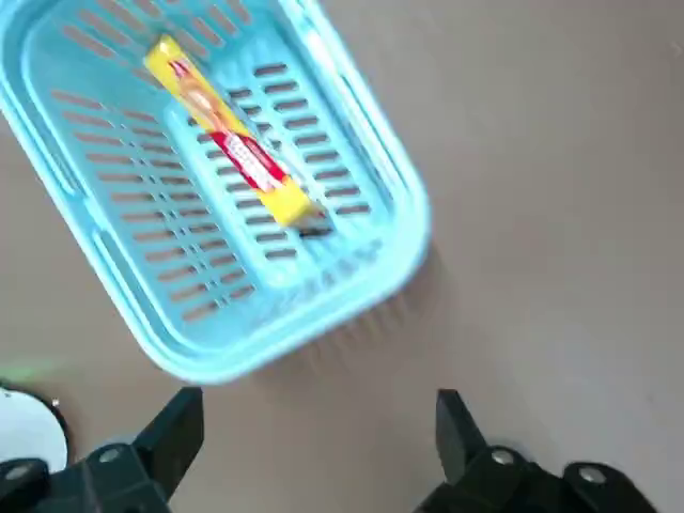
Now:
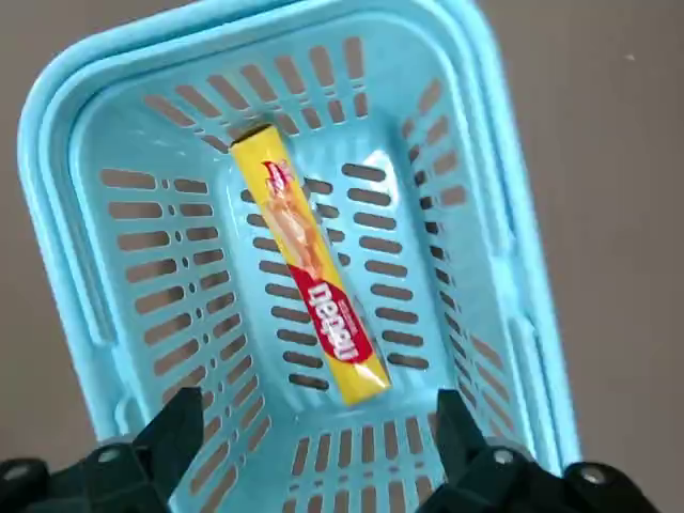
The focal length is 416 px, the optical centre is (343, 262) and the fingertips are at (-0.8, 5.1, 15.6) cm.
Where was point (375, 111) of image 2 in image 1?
[257, 13]
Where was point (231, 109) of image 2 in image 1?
[133, 32]
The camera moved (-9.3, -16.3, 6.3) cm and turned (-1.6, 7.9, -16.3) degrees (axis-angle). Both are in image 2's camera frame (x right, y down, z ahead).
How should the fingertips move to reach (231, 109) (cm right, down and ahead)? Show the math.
Same point in image 1: (133, 32)
Lens distortion: small
With the camera's turn undone = (133, 32) rotated by (1.6, -7.9, 16.3) degrees = (136, -64)
Disparity in y = -64 - 109 = -173 px
Pixels from centre = -64 - 262 = -326 px
Depth = (focal length * move down - pixels from centre * move ahead) / disparity = (416 * (-16.3) - (-326) * 6.3) / (-173) = (-6780.8 - (-2053.8)) / (-173) = -4727 / (-173) = 27.3 cm
Right of the camera = (x - centre x) * depth / focal length = (231 - 343) * 27.3 / 416 = -7.3 cm
Down from the camera = (y - centre y) * depth / focal length = (109 - 262) * 27.3 / 416 = -10.0 cm
From the fingertips = (right, down, depth) - fingertips = (-7.3, -10.0, 27.3) - (-0.8, 5.1, 15.6) = (-6.5, -15.1, 11.7) cm
Would the fingertips close on that exact spot? no
